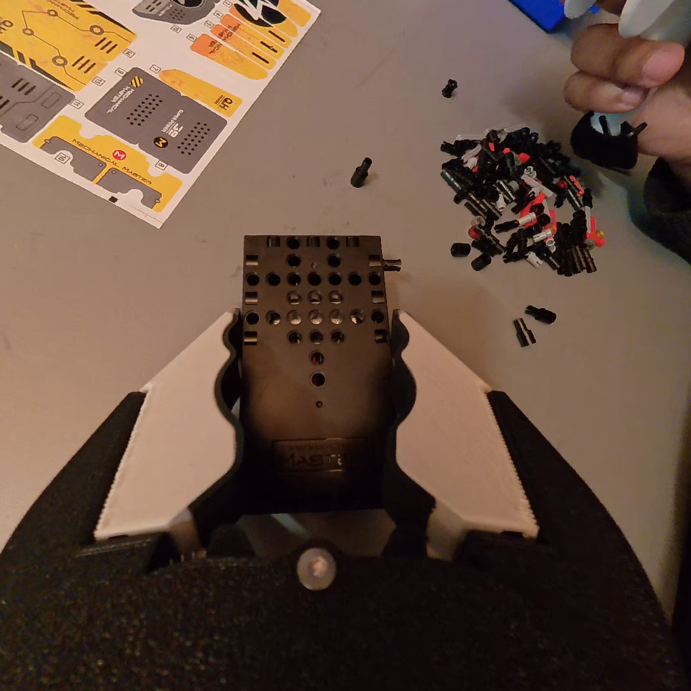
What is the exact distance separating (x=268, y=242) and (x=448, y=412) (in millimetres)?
97

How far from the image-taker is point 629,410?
0.224 meters

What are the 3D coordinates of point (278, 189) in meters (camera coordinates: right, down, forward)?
(-0.036, -0.081, 0.177)

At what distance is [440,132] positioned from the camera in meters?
0.234

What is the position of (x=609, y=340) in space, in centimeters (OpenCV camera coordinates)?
(16.6, -0.3, 23.6)

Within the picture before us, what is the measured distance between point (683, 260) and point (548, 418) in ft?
0.687

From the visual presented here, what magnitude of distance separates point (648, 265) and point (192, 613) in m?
0.347

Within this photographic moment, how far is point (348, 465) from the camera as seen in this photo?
0.117 metres

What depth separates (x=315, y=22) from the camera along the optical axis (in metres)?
0.221

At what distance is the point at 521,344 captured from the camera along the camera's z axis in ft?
0.673

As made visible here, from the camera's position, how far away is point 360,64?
0.225 metres

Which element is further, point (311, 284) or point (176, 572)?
point (311, 284)

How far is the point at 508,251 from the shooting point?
0.221 meters

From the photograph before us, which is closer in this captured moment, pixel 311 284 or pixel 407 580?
pixel 407 580

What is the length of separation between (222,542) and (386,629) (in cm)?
2.8

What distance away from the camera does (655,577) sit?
0.639 ft

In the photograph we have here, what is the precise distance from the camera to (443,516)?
6.6 centimetres

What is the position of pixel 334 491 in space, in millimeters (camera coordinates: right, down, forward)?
(-4, 48, 115)

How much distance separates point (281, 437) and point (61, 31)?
21.9cm

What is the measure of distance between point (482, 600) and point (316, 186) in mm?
186
